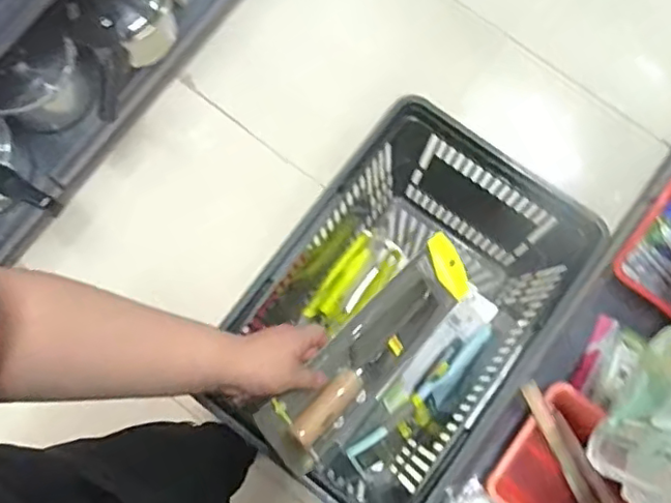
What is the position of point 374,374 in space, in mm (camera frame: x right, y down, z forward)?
(47, 145, 740)

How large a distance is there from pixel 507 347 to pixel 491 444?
0.537m

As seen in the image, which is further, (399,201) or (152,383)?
(399,201)

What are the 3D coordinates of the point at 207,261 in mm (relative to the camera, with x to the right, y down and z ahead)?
(-328, 25, 1605)

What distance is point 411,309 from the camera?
0.746m

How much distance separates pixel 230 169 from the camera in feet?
5.190

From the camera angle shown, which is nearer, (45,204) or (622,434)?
(622,434)

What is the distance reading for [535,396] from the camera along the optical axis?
1.156 metres

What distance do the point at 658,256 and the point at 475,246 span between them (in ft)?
1.653

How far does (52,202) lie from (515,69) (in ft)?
3.764

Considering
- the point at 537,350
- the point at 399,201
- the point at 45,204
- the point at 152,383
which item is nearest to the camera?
the point at 152,383

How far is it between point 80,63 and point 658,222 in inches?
47.31

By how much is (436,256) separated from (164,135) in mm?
975

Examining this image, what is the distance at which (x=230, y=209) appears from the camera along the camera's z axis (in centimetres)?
160.0

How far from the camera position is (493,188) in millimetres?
826

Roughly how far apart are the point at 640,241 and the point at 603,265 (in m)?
0.090

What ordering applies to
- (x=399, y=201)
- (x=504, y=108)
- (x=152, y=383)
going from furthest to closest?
(x=504, y=108) → (x=399, y=201) → (x=152, y=383)

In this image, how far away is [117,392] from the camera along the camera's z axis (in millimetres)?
522

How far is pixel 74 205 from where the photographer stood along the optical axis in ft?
4.949

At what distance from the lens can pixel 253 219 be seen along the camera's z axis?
160.8 cm

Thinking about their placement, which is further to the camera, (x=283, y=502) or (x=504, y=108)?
(x=504, y=108)

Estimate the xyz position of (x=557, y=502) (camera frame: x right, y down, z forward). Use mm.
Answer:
(432, 487, 1207)

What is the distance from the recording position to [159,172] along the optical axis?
5.097ft
